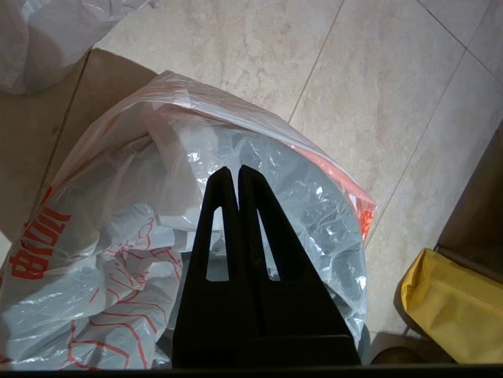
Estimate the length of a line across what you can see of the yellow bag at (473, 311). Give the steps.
True size ≈ 18.5 cm
Edge pixels: (452, 357), (493, 272)
Apparent size = √((493 - 452)² + (357 - 272)²) = 94 px
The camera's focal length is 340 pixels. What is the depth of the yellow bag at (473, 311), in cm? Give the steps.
Distance from the camera = focal length · true size / apparent size = 340 · 18.5 / 94 = 66.9 cm
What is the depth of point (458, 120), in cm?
67.4
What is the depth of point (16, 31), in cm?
31.0
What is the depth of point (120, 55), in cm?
42.1
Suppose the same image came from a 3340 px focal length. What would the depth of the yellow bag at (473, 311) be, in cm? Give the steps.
Distance from the camera = focal length · true size / apparent size = 3340 · 18.5 / 94 = 657.3 cm
